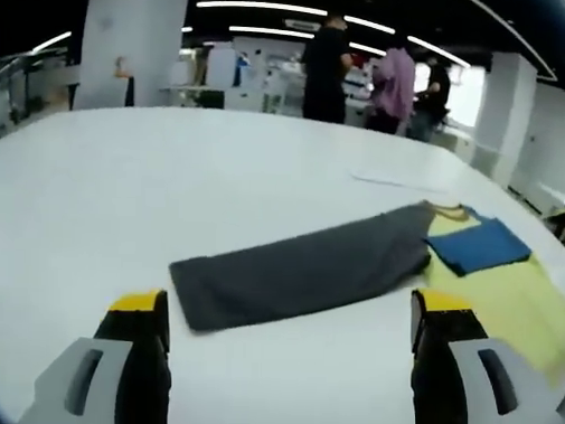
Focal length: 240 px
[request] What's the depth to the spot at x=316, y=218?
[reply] 34.5 centimetres.
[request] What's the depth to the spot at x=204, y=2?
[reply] 325.4 centimetres.
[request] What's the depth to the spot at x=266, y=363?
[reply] 16.1 centimetres.
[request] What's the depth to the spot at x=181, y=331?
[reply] 17.0 centimetres.
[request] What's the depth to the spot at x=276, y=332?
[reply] 18.7 centimetres.
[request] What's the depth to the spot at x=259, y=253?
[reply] 26.6 centimetres.
